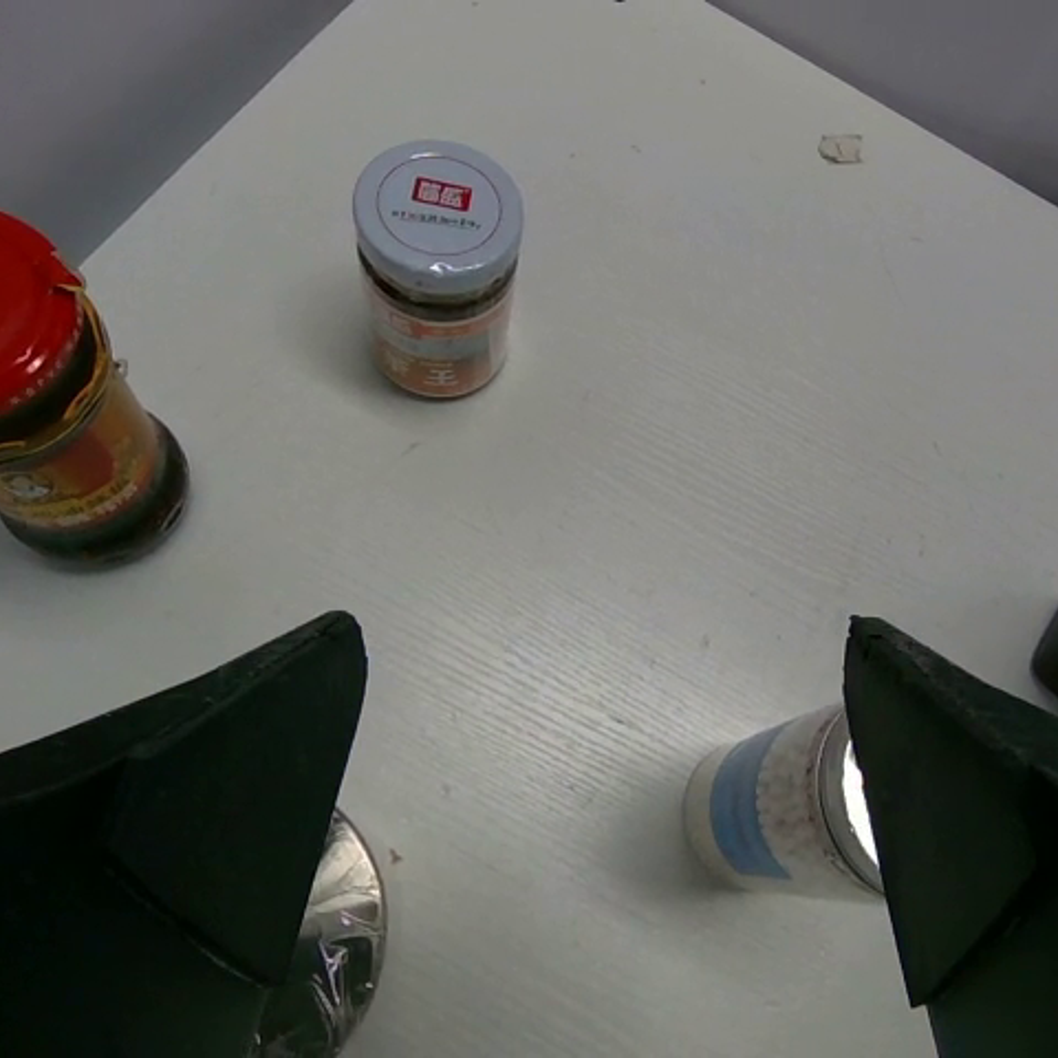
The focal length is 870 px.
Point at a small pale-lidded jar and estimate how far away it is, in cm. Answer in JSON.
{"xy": [435, 203], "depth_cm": 31.2}
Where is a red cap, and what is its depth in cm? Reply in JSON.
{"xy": [9, 307], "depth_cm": 22.6}
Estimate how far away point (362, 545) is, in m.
0.36
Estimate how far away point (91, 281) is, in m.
0.38
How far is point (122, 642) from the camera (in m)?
0.33
